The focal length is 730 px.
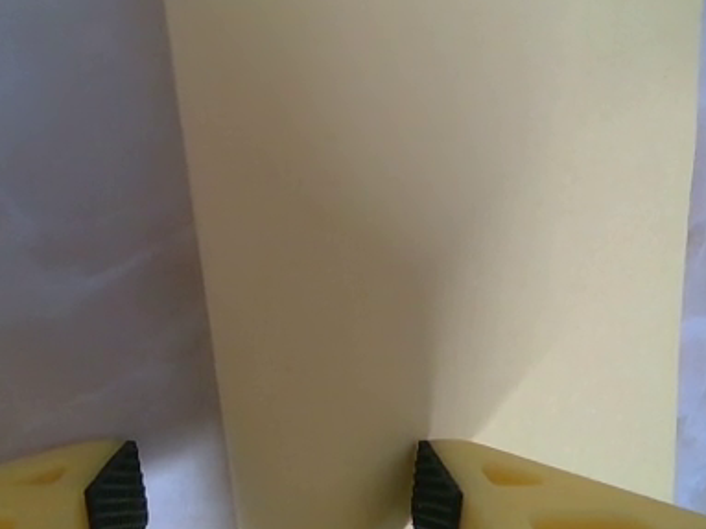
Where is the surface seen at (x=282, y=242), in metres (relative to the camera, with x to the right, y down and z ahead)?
(-0.009, -0.003, 0.093)

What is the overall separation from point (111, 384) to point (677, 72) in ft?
0.327

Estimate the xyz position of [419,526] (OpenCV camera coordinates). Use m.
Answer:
(0.008, 0.034, 0.100)

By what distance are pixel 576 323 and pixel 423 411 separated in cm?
3.2

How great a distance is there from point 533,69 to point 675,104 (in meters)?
0.032

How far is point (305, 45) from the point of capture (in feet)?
0.283

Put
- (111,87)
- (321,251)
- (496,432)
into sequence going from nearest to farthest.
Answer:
(111,87)
(321,251)
(496,432)

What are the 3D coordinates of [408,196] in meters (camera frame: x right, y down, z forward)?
(0.007, -0.010, 0.101)

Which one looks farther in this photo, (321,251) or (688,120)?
(688,120)

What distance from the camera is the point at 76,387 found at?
85 mm

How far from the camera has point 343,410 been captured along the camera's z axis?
0.108m

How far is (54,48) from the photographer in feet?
0.236

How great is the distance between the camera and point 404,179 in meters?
0.100

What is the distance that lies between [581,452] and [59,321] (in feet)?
0.322

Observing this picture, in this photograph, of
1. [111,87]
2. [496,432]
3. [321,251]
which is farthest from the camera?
[496,432]

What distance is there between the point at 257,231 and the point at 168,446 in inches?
1.21

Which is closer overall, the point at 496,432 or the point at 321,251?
the point at 321,251

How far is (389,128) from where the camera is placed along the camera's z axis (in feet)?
0.316

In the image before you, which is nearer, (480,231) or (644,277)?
(480,231)

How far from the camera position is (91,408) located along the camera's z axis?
87 mm

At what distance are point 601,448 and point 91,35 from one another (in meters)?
0.116

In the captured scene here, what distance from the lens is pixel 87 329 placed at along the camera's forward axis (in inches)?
3.29

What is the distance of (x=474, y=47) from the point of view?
3.91 inches
